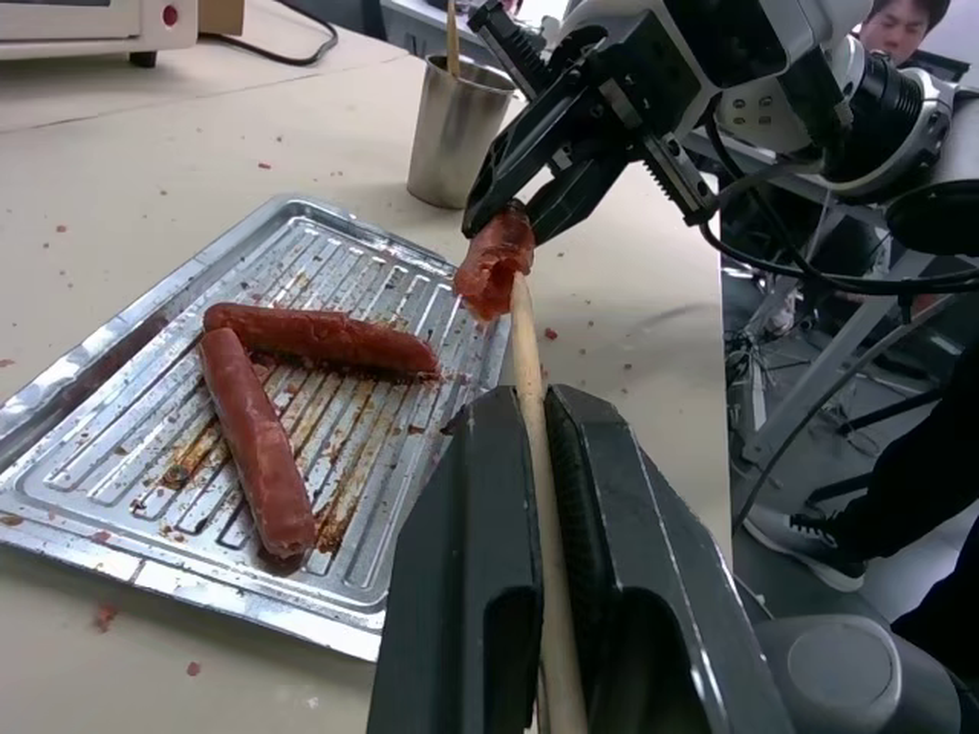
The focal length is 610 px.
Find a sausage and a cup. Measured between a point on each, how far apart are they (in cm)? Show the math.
Sausage: at (273, 485), depth ≈ 17.6 cm
Cup: at (461, 110), depth ≈ 38.3 cm
Gap in the image plane ≈ 20.5 cm
Depth gap = 38.3 - 17.6 = 20.7 cm
Straight-line distance = sqrt(gap in the image plane^2 + depth gap^2) = sqrt(20.5^2 + 20.7^2) = 29.1 cm
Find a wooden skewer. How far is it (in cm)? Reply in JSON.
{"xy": [559, 653], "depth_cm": 6.7}
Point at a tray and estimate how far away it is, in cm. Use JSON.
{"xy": [94, 435], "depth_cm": 18.6}
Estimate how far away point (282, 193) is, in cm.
33.7
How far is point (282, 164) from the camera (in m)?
0.404
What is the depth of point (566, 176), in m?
0.210
